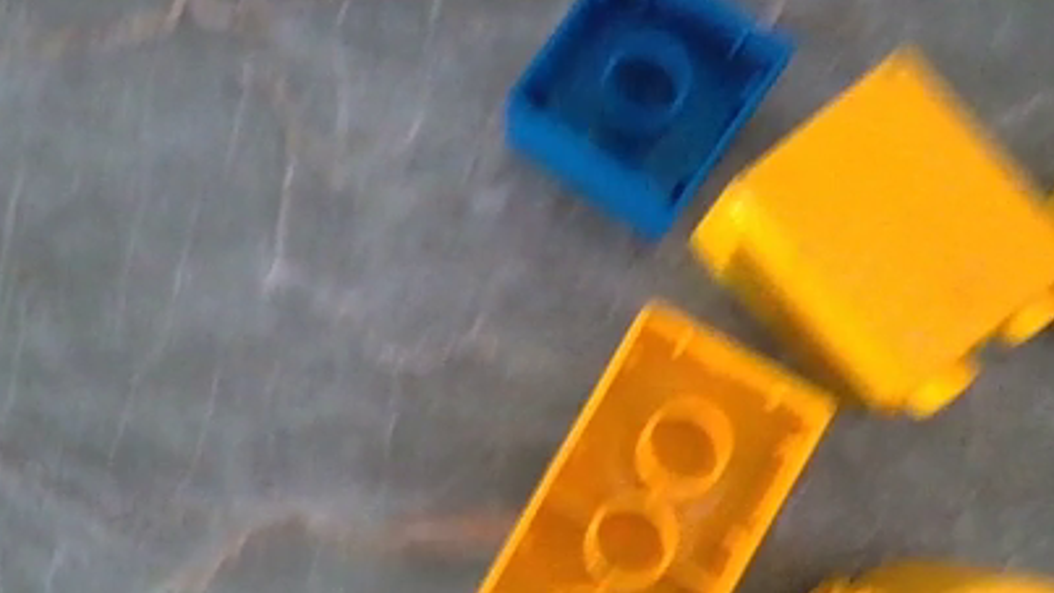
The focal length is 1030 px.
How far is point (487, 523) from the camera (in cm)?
17.4
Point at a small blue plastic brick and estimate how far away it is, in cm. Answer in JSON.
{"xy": [634, 100], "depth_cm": 15.9}
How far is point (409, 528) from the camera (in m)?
0.176
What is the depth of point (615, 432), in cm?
15.5
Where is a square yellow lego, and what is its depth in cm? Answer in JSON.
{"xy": [887, 236], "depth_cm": 14.1}
